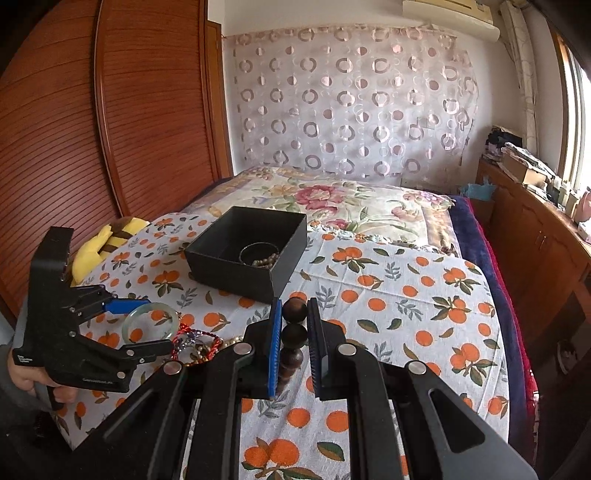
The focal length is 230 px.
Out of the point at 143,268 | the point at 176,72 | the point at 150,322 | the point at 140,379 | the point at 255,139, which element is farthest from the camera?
the point at 255,139

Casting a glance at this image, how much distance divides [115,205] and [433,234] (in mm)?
1405

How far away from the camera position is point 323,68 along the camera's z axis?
1.52m

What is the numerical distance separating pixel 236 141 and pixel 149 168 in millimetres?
1514

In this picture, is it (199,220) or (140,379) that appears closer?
(140,379)

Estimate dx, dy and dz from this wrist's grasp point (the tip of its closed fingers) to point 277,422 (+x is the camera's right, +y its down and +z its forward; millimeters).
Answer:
(-16, 113, 24)

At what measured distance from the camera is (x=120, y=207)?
0.77 m

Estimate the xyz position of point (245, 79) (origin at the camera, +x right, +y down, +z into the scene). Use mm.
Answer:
(-488, -1680, 1755)

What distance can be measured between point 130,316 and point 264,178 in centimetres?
127.1

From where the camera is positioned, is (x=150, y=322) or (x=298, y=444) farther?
(x=150, y=322)

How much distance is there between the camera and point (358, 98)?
1.60 m

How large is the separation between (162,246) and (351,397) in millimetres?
425

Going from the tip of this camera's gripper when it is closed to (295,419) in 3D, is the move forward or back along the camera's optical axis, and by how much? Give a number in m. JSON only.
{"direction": "forward", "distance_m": 0.027}

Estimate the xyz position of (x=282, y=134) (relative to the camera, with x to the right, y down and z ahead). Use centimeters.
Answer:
(-11.3, -111.3, 201.0)

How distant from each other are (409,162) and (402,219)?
115.4 cm

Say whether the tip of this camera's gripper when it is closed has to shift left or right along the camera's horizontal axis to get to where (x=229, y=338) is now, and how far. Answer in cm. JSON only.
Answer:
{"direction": "left", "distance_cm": 7.2}

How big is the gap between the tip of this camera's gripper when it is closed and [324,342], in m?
0.05

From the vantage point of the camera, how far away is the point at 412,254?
32.3 cm

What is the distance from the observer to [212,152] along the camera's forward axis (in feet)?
4.26

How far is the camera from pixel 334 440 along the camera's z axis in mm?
136

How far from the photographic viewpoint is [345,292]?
0.904ft

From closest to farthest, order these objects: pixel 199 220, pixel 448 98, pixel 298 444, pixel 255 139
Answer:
pixel 298 444
pixel 199 220
pixel 448 98
pixel 255 139

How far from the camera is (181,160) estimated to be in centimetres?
107.4

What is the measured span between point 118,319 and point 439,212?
4.287ft

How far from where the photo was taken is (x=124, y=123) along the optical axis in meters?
0.67

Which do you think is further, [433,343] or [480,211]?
[480,211]

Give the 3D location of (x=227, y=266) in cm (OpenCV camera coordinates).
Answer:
(-7.6, 1.9, 25.2)
